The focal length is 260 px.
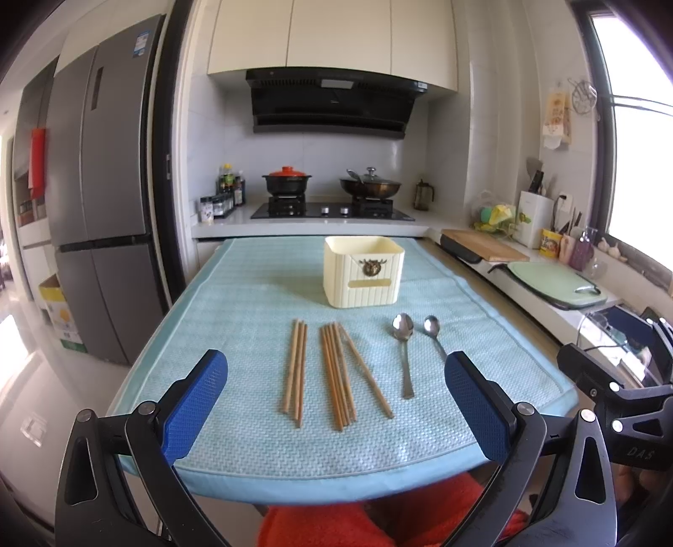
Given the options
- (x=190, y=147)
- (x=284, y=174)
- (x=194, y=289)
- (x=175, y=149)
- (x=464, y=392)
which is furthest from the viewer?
(x=284, y=174)

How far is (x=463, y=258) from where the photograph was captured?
0.824m

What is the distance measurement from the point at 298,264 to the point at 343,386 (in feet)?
1.612

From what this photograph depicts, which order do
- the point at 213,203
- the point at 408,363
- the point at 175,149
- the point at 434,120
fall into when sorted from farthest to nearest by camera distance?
the point at 434,120 > the point at 213,203 > the point at 175,149 > the point at 408,363

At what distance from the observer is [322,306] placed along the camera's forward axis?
0.575m

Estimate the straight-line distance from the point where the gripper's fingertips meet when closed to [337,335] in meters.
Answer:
0.348

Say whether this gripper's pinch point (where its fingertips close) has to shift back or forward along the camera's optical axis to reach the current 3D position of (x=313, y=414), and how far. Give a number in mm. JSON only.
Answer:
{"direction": "forward", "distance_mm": 185}

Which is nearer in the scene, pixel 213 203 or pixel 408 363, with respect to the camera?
pixel 408 363

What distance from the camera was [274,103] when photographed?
113.1 centimetres

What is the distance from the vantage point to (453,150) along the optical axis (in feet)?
3.860

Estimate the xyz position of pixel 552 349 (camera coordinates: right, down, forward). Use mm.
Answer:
(494, 159, 418)

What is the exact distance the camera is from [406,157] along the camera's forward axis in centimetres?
150.2

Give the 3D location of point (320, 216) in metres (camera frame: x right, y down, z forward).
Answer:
(-0.062, -0.276, 1.137)

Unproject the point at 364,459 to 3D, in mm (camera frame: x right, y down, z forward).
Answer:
(35, 215, 254)

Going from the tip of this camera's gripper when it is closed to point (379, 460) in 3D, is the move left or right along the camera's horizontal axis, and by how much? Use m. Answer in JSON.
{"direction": "right", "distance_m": 0.054}

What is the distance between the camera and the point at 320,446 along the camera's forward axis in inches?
10.52

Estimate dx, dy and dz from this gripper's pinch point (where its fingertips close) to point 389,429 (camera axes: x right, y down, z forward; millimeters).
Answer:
(71, 159, 159)

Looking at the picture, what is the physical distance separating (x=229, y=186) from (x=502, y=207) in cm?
140.1

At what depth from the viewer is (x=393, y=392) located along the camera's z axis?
0.356m

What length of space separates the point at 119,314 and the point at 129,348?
0.229 m

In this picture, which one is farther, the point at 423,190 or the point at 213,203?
the point at 423,190

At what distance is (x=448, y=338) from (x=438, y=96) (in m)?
1.418

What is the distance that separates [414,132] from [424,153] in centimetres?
15.4

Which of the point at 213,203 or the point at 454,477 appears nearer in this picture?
the point at 454,477

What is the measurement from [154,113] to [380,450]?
1210 millimetres

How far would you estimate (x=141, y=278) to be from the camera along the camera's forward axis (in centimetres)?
95.5

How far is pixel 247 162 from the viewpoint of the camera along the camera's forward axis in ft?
4.578
